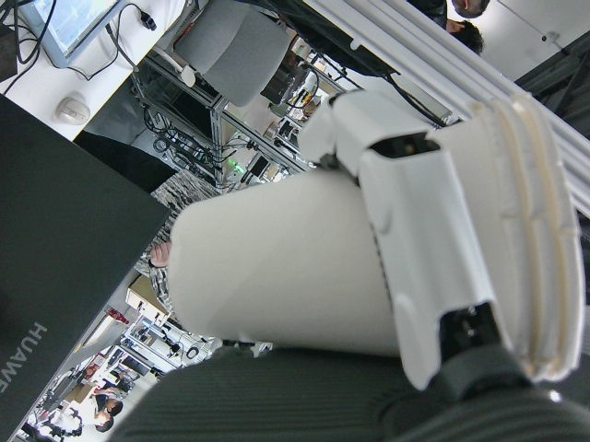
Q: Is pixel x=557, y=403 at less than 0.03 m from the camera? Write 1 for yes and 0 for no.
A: 0
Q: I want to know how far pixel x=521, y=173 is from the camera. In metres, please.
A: 0.090 m
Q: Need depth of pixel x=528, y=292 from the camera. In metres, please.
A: 0.088 m
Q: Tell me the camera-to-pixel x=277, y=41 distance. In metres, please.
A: 2.003 m
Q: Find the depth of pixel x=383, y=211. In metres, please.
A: 0.084 m
